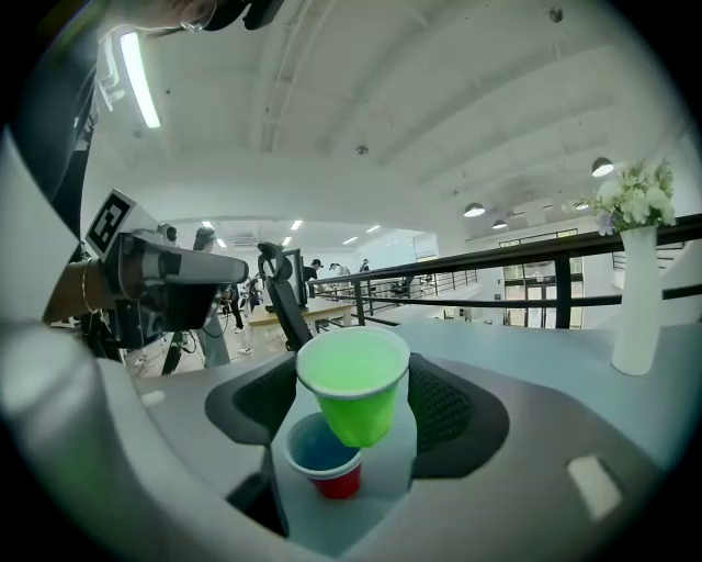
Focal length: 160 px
Q1. Please give distance of point (328, 212) from point (265, 206). Use m. Answer in JSON.
A1. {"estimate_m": 1.18}

Q2. What's the depth to point (471, 223) (m)? Answer in JSON.
A2. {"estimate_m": 5.47}

Q3. How far is point (280, 159) from me, looking through this camera (m)? Answer in JSON.
A3. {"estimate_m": 2.56}

